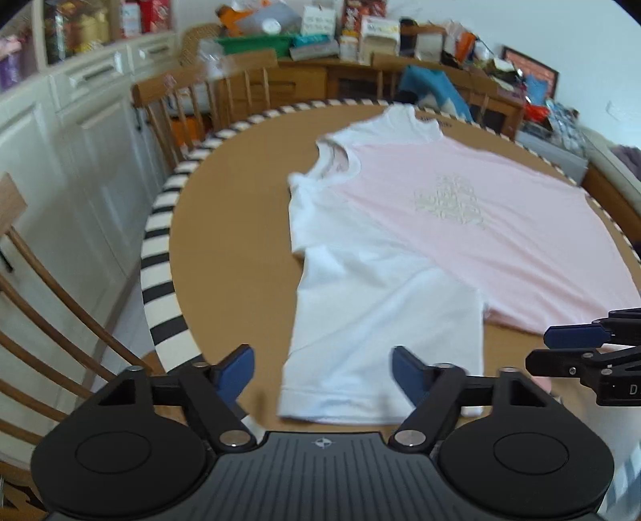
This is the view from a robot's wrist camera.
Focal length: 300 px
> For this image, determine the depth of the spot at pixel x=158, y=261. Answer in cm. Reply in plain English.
The depth of the spot at pixel x=158, y=261 is 26.8 centimeters.
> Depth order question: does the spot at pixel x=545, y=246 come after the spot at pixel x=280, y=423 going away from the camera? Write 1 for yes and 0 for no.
1
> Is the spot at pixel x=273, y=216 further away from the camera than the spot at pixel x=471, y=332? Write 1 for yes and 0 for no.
1
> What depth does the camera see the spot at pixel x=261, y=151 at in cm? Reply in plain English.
In camera coordinates, the spot at pixel x=261, y=151 has a depth of 42.9 centimeters.
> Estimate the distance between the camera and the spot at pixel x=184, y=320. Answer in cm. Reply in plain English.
Along the camera's viewing axis, the spot at pixel x=184, y=320 is 22.6 centimeters out.
